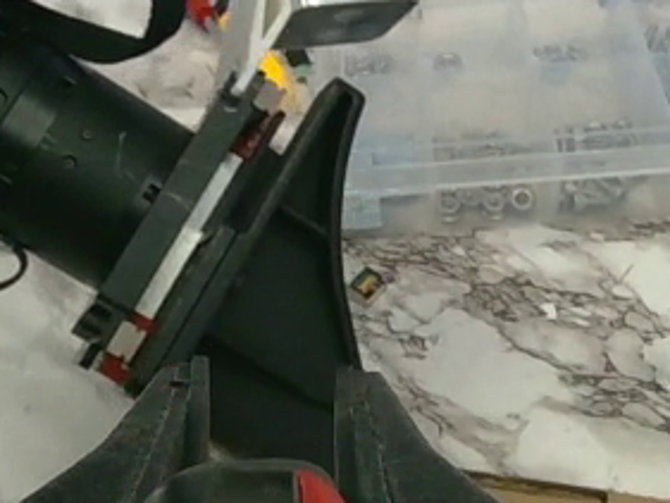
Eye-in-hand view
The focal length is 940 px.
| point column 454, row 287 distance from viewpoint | 40 cm. |
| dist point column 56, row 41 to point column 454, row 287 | 21 cm. |
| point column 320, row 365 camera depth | 25 cm. |
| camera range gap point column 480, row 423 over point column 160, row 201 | 13 cm. |
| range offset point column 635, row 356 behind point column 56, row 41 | 13 cm. |
